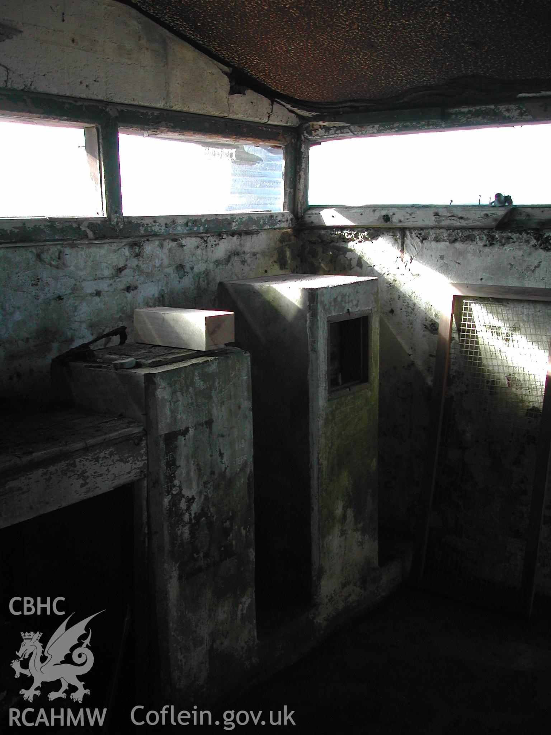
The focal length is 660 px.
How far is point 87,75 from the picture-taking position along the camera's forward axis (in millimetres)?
2832

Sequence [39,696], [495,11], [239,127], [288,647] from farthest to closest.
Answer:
[239,127], [288,647], [495,11], [39,696]

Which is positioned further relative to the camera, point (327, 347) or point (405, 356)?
point (405, 356)

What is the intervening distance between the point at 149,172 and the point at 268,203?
1.09m

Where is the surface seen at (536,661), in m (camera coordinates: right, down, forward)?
(1.28, 1.44, 3.23)

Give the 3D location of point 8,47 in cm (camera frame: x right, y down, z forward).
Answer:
(-103, -124, 255)

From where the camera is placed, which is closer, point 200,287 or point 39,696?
point 39,696

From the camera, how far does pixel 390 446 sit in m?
4.21

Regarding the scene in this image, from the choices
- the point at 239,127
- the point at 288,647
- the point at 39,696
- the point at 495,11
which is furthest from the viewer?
the point at 239,127

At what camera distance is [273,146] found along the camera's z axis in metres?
4.15

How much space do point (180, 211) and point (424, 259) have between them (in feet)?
4.85

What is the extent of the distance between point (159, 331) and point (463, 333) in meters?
1.86

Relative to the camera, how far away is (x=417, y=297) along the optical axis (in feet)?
13.1

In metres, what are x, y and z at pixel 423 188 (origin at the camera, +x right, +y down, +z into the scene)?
(0.88, -1.07, 3.93)

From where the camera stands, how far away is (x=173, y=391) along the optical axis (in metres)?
2.43

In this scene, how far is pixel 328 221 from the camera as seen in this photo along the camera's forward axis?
4.20m

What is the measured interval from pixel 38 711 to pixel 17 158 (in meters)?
2.07

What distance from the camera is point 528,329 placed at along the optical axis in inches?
143

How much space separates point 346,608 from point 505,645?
82 cm

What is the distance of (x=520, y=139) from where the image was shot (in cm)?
359

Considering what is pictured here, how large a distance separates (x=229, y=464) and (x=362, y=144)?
2.37m

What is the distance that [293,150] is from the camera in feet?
13.9

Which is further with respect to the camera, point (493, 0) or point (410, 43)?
point (410, 43)
